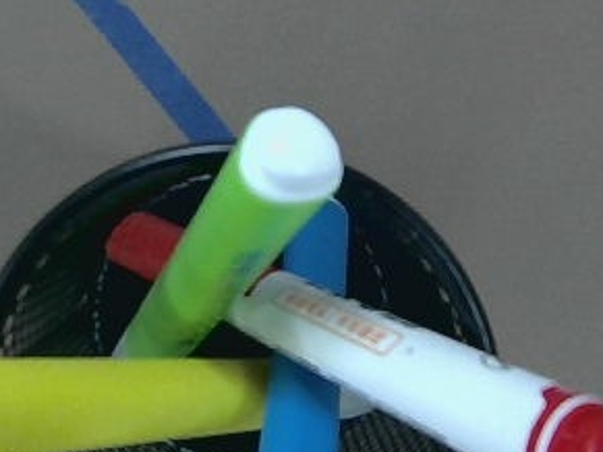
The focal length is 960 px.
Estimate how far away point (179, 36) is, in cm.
25.3
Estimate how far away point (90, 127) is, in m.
0.253
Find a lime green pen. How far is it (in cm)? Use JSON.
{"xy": [282, 171], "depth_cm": 13.7}
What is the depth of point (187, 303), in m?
0.176
